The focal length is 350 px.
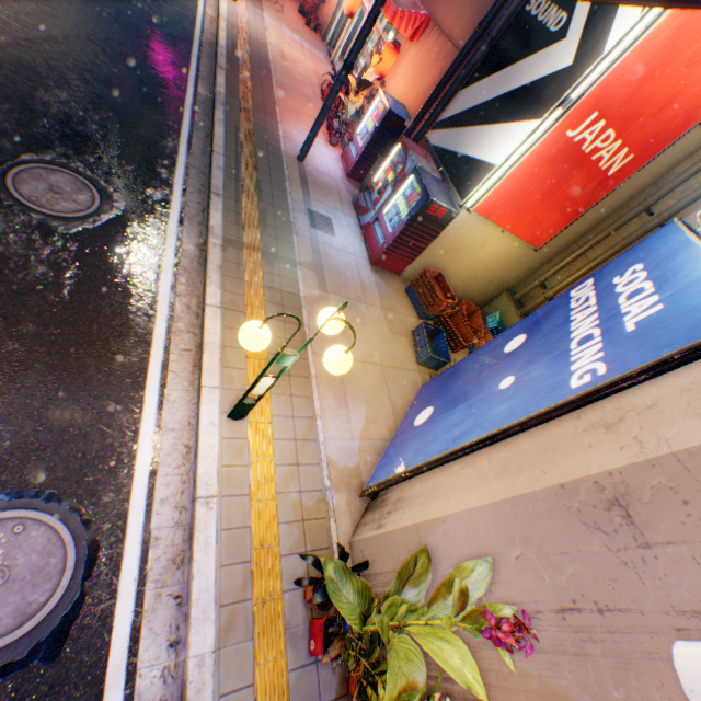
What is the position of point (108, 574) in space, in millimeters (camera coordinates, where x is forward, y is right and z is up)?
(3334, -2297, -2131)

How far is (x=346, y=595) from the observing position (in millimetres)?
3275

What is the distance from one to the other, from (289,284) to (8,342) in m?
3.92

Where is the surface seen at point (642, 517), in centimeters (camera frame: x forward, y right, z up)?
(220, 183, -105)

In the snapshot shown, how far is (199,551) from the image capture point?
143 inches

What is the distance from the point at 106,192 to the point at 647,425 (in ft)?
24.3

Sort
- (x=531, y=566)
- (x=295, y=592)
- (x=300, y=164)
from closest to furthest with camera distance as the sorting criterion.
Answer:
(x=531, y=566) → (x=295, y=592) → (x=300, y=164)

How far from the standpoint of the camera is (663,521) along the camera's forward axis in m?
2.11

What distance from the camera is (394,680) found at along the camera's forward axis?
109 inches

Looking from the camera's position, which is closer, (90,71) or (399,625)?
(399,625)

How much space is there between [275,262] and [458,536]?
17.6 feet

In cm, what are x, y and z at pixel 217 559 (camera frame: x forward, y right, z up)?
(369, -140, -220)

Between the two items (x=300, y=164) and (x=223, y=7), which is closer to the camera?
(x=300, y=164)

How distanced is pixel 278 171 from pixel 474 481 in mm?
8008

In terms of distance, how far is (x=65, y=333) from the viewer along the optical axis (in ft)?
13.8

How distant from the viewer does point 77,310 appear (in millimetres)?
4422

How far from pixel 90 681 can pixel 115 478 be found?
1.66 meters

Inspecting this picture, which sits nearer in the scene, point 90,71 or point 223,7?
point 90,71

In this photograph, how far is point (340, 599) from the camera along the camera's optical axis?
10.5 ft

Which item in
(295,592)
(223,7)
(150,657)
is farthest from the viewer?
(223,7)

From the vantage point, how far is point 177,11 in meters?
10.4

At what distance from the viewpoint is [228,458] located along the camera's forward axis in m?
4.29

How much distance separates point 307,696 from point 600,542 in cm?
324
